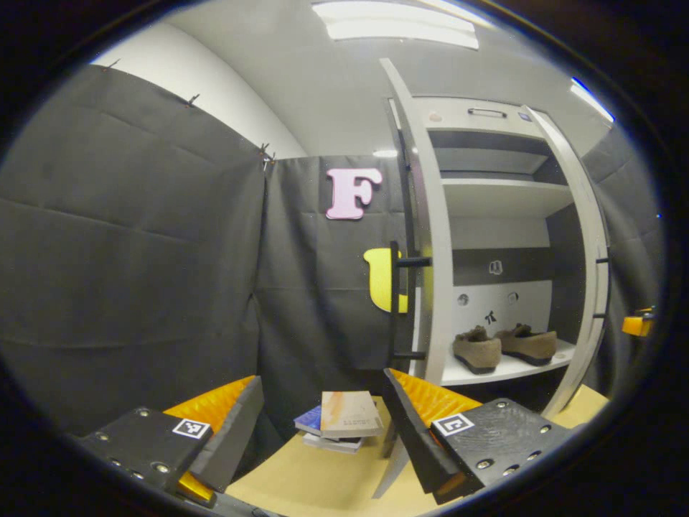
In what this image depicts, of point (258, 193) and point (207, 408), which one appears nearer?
point (207, 408)

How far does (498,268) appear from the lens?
0.617 meters

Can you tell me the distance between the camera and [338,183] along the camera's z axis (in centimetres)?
120.2

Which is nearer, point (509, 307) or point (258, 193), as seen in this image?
point (509, 307)

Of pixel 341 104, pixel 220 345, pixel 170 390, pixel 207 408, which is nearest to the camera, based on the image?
pixel 207 408

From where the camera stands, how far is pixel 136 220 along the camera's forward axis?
18.44 inches

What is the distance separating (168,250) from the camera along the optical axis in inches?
23.18

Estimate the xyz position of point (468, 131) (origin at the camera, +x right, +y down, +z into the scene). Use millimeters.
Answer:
(352, -389, 468)

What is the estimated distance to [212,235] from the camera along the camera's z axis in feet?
2.597

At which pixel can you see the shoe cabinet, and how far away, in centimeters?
[500, 244], 62.6 centimeters

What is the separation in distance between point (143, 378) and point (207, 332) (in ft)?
1.112

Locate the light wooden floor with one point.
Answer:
(313, 481)

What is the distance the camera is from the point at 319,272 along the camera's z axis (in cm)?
106.8

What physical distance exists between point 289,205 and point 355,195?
1.166 feet

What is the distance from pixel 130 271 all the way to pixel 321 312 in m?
0.810

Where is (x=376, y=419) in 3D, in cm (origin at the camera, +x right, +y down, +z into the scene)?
(12.6, 58.7, 56.6)

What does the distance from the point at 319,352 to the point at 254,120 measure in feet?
7.581

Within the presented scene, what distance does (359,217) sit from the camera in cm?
114.0

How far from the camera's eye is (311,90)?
1880 millimetres
